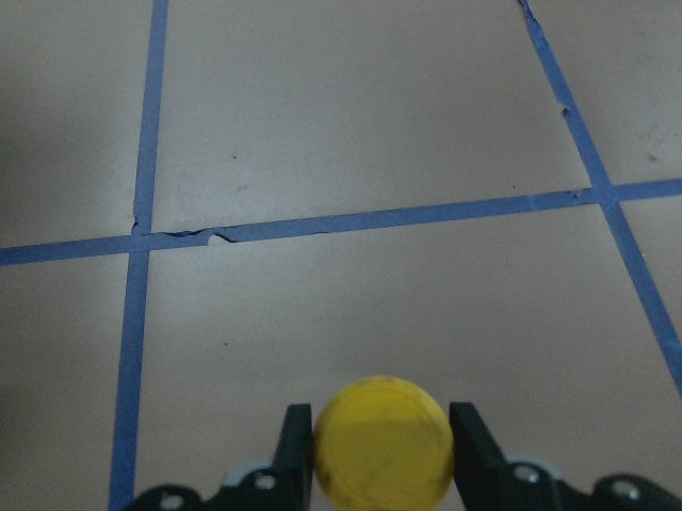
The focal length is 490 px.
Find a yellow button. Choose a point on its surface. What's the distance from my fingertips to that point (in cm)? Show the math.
Where the fingertips would meet: pixel (380, 437), depth ≈ 16.0 cm
Yellow button: pixel (385, 452), depth ≈ 13.4 cm
Forward = object depth - fingertip depth = 13.4 - 16.0 = -2.6 cm
Right of the fingertips ≈ -0.1 cm
Down from the fingertips ≈ -0.5 cm
Distance = √(forward² + right² + down²) = √((-2.6)² + (-0.1)² + (-0.5)²) = 2.6 cm
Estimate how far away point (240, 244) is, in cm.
25.1
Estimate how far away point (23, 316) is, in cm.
23.6
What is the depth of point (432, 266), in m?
0.242
